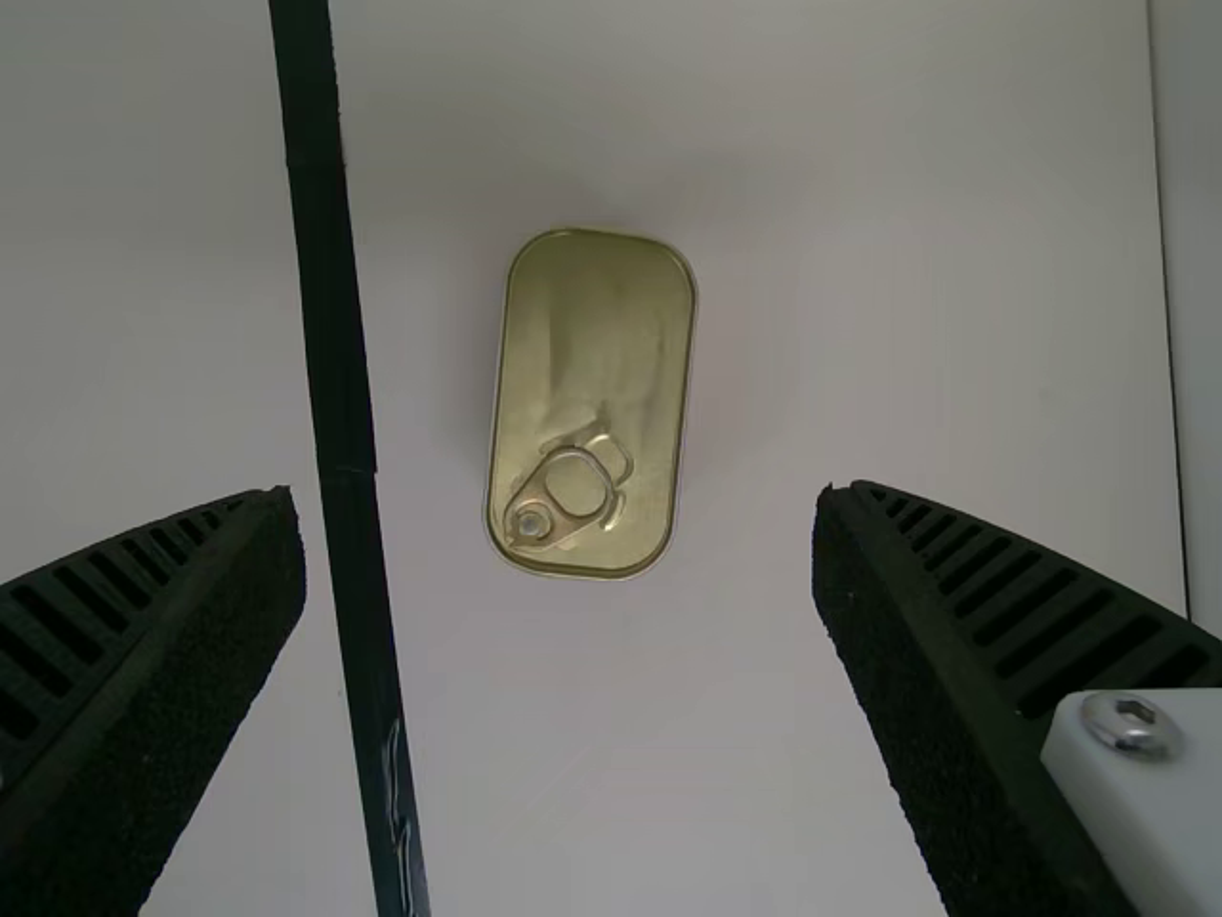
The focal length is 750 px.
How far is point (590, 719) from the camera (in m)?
0.268
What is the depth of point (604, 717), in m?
0.269
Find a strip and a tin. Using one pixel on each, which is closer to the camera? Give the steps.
Strip: pixel (340, 365), depth ~ 25.7 cm
Tin: pixel (594, 342), depth ~ 21.8 cm
Comparison: 21.8 < 25.7
Closer to the camera: tin
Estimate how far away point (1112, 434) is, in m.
0.286
